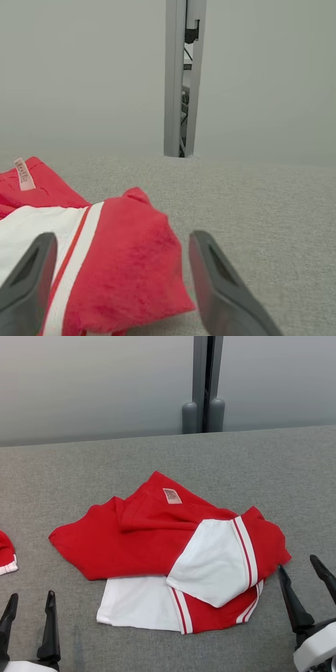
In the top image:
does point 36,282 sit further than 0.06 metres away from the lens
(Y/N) Y
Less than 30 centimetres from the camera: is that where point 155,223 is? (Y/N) Y
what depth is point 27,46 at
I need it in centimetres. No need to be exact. 66 centimetres
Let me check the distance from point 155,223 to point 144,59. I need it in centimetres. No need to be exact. 54 centimetres
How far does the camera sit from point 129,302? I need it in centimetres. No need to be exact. 16 centimetres
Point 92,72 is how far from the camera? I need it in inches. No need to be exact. 27 inches
